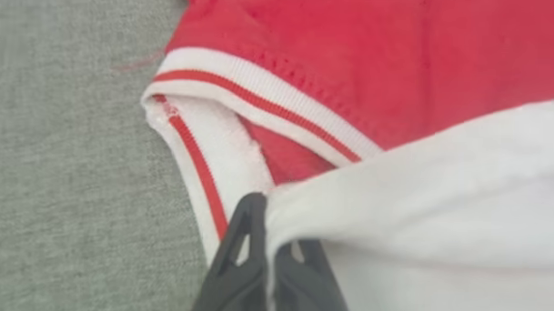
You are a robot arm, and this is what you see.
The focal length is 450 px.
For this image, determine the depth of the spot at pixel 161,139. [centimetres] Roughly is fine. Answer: About 14 centimetres
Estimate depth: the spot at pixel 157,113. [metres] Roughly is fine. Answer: About 0.14 metres
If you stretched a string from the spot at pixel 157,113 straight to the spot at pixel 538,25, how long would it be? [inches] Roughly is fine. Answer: About 6 inches
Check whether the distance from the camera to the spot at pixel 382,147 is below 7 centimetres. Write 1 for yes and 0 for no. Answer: 0
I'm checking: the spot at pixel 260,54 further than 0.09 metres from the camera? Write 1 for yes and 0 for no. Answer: 1
